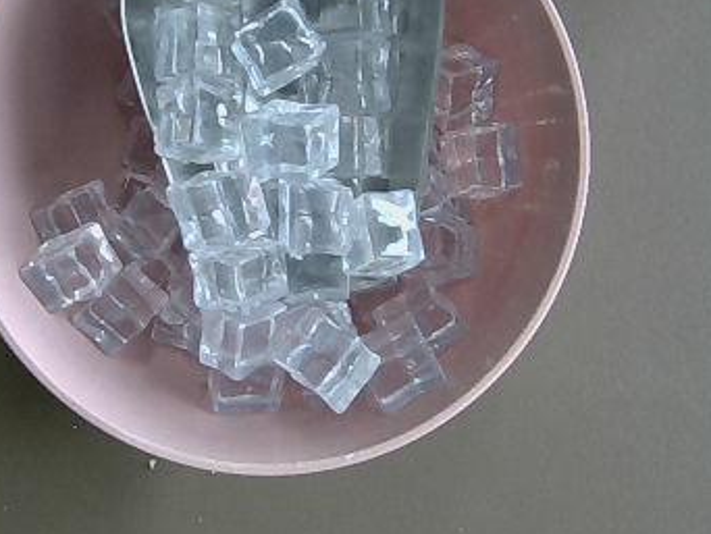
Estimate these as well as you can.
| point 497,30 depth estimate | 32.7 cm |
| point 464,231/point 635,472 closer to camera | Point 464,231 |
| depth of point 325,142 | 29.5 cm |
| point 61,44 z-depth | 32.7 cm |
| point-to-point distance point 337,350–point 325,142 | 6.4 cm |
